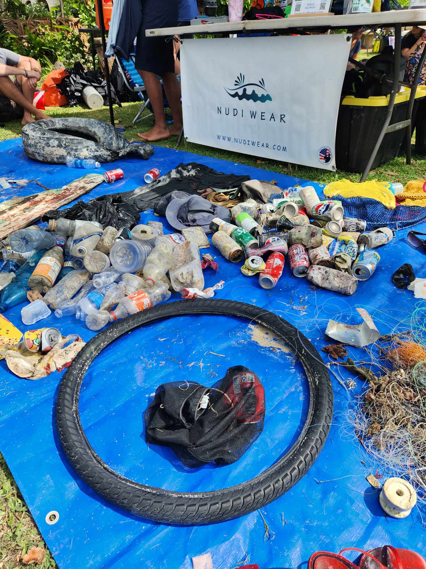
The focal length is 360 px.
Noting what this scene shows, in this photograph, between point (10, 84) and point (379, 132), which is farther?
point (10, 84)

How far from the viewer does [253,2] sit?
625 cm

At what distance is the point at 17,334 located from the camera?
2.49m

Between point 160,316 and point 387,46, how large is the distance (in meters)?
4.39

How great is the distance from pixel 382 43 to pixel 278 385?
10239 millimetres

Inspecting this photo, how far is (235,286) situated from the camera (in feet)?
9.46

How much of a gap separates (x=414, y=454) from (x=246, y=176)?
11.4 feet

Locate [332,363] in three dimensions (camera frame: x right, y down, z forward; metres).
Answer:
(0.71, 0.47, 2.16)

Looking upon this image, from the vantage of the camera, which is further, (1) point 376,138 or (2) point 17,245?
(1) point 376,138

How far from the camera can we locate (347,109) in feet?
14.1

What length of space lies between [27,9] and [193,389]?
49.9 feet

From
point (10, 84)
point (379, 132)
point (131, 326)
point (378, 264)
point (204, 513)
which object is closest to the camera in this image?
point (204, 513)

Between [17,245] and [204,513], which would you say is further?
[17,245]

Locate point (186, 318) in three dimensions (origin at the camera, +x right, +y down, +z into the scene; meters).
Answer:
(-0.19, 0.24, 2.58)

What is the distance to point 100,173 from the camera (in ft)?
16.6

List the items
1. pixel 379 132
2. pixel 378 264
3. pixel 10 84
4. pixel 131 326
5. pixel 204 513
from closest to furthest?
pixel 204 513 < pixel 131 326 < pixel 378 264 < pixel 379 132 < pixel 10 84

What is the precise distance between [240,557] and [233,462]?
0.37 m

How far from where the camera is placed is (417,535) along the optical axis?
4.71 ft

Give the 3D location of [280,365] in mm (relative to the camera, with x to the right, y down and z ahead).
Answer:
(402, 486, 2168)

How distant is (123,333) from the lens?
2.39 m

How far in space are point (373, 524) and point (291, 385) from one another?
29.0 inches

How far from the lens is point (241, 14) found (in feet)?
15.5

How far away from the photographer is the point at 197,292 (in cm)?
266
